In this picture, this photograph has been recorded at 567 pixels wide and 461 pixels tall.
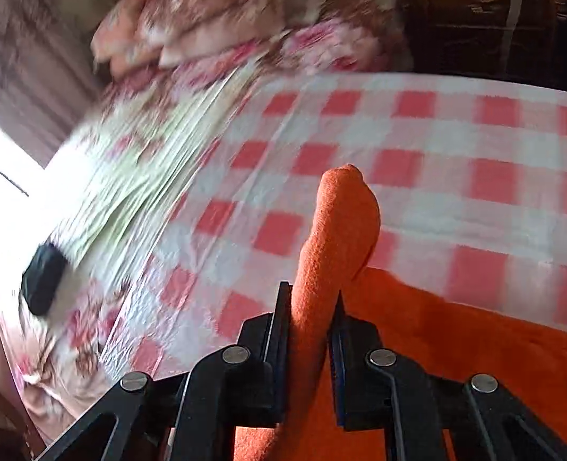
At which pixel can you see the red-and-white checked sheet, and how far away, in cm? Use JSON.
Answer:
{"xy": [494, 158], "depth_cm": 31.0}

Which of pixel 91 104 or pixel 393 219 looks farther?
pixel 91 104

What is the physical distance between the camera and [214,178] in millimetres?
510

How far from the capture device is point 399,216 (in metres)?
0.34

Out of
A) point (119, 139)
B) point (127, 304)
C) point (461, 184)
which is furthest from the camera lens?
point (119, 139)

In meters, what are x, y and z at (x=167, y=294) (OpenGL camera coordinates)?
(-0.165, -0.091, -0.440)

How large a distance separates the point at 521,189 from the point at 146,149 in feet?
3.25

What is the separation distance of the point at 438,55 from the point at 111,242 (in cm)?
116.1

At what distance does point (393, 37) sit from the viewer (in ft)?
2.82

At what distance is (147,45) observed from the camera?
1268 mm

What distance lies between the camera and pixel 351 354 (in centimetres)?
8.4

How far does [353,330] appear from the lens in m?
0.09

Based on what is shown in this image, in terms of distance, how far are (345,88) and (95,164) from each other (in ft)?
3.51

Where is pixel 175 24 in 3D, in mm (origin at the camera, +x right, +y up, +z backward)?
(-417, 751, -998)

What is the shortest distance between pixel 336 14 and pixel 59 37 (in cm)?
182.3

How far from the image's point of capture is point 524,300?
23.3 centimetres

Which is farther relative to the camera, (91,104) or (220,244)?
(91,104)

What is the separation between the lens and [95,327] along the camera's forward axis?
0.67 m
